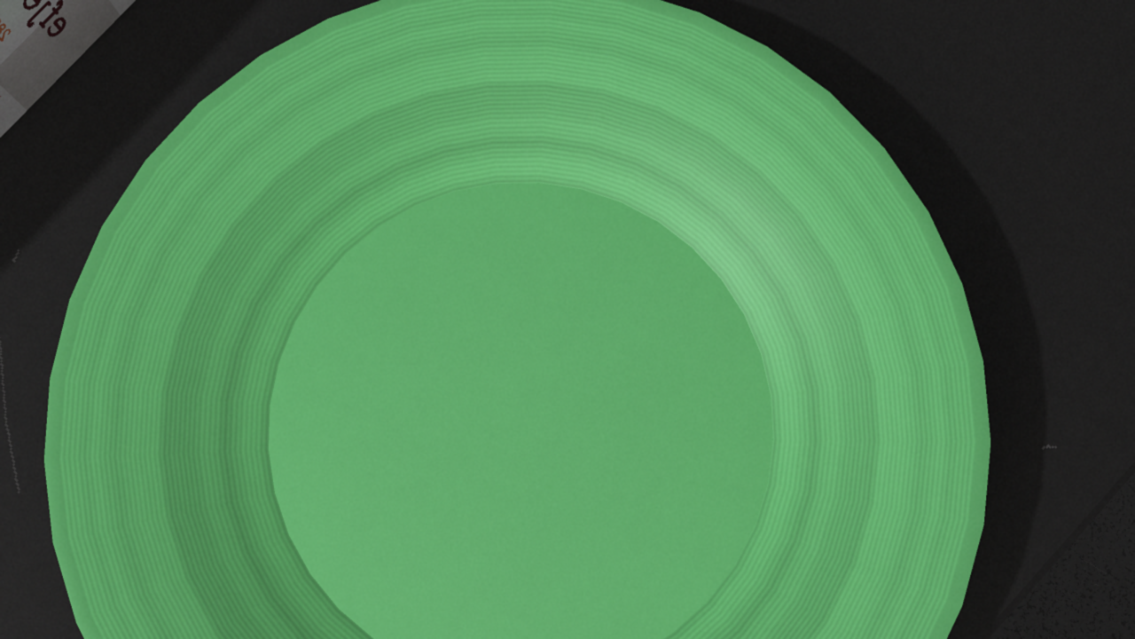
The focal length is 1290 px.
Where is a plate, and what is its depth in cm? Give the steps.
Position in the image: (518, 350)
Edges: (65, 319), (971, 319)
Size in pixels = 971 - 65 = 906 px
True size ≈ 18.9 cm
Depth = focal length · true size / size in pixels = 1290 · 18.9 / 906 = 26.9 cm
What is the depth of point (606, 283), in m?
0.289
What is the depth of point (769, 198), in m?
0.285
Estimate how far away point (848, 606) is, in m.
0.264
